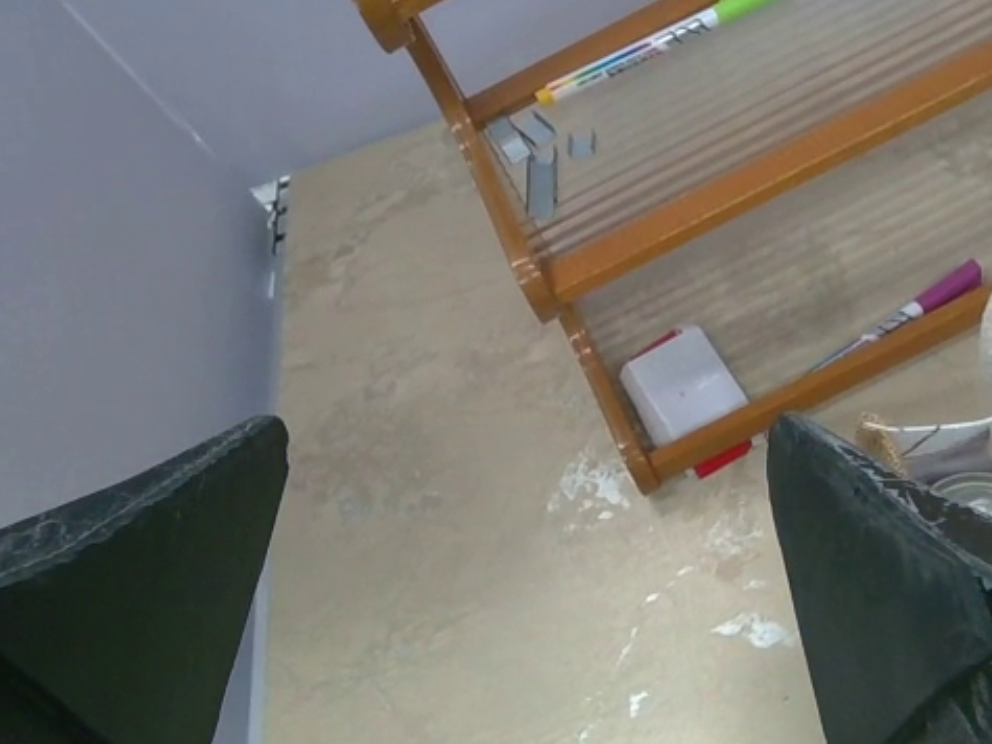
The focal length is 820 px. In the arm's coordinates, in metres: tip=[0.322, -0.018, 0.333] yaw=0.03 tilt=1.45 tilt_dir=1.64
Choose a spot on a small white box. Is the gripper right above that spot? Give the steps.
Small white box: pixel (681, 389)
Where the gripper would land: (744, 697)
Error right in the image: about -0.012 m
Error up in the image: about 0.160 m
Image right, in the arm's axes = (cos(yaw), sin(yaw)) = (cos(0.03), sin(0.03)) = (1.000, 0.030)
Image up, in the arm's axes = (-sin(yaw), cos(yaw)) = (-0.030, 1.000)
Move = error right * image right + error up * image up = -0.012 * (1.000, 0.030) + 0.160 * (-0.030, 1.000) = (-0.017, 0.160) m
New position = tip + move = (0.322, -0.018) + (-0.017, 0.160) = (0.305, 0.142) m
Distance to move = sqrt((-0.017)^2 + 0.160^2) = 0.161 m
Lined up (within 0.02 m)? 0.161 >= 0.02, so no
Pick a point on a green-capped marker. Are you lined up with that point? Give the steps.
Green-capped marker: pixel (669, 34)
Where the gripper would land: (744, 697)
Error right in the image: about 0.020 m, after correcting for the viewing angle (in raw pixels, the point is left of the landing spot)
Error up in the image: about 0.281 m
Image right, in the arm's axes = (cos(yaw), sin(yaw)) = (cos(0.03), sin(0.03)) = (1.000, 0.030)
Image up, in the arm's axes = (-sin(yaw), cos(yaw)) = (-0.030, 1.000)
Move = error right * image right + error up * image up = 0.020 * (1.000, 0.030) + 0.281 * (-0.030, 1.000) = (0.012, 0.282) m
New position = tip + move = (0.322, -0.018) + (0.012, 0.282) = (0.334, 0.264) m
Distance to move = sqrt(0.012^2 + 0.282^2) = 0.282 m
Lined up (within 0.02 m)? 0.282 >= 0.02, so no
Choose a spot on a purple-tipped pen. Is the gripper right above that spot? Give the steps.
Purple-tipped pen: pixel (917, 310)
Where the gripper would land: (744, 697)
Error right in the image: about 0.125 m
Error up in the image: about 0.188 m
Image right, in the arm's axes = (cos(yaw), sin(yaw)) = (cos(0.03), sin(0.03)) = (1.000, 0.030)
Image up, in the arm's axes = (-sin(yaw), cos(yaw)) = (-0.030, 1.000)
Move = error right * image right + error up * image up = 0.125 * (1.000, 0.030) + 0.188 * (-0.030, 1.000) = (0.119, 0.192) m
New position = tip + move = (0.322, -0.018) + (0.119, 0.192) = (0.441, 0.174) m
Distance to move = sqrt(0.119^2 + 0.192^2) = 0.226 m
Lined up (within 0.02 m)? 0.226 >= 0.02, so no
